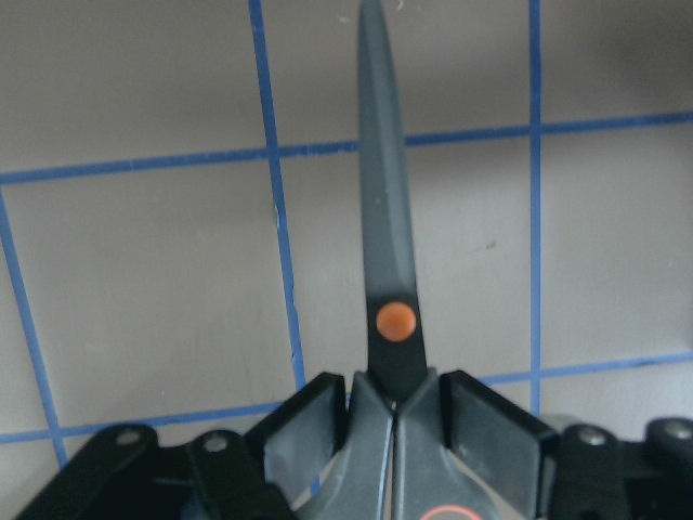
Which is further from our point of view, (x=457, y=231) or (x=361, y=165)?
(x=457, y=231)

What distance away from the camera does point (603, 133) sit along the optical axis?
0.465m

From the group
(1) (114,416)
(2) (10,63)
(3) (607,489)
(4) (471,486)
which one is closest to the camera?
(3) (607,489)

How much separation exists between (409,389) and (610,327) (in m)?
0.451

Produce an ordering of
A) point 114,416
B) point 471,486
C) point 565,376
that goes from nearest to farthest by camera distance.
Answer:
1. point 471,486
2. point 114,416
3. point 565,376

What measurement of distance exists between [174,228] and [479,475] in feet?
1.260

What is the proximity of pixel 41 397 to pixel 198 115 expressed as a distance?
0.302 meters

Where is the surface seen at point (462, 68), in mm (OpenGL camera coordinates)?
(93, 165, -440)

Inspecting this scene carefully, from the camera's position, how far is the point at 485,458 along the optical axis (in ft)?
0.399

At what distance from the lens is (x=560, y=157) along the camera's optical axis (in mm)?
467

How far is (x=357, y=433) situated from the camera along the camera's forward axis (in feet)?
0.429

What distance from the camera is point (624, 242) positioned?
0.492 meters

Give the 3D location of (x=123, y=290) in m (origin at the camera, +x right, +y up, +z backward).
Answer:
(-0.209, -0.029, -0.457)

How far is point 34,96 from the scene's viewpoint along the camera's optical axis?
1.358ft

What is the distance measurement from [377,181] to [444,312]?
373 millimetres

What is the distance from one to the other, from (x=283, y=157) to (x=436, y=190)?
14.1cm

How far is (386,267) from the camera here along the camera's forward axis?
0.436 feet

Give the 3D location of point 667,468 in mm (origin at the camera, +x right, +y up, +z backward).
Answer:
(61, -41, -98)

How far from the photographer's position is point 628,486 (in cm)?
9.8

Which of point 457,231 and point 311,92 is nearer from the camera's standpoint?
point 311,92

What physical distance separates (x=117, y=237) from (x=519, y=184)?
36.5cm

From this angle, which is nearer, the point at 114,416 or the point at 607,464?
the point at 607,464

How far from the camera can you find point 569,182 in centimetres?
47.3
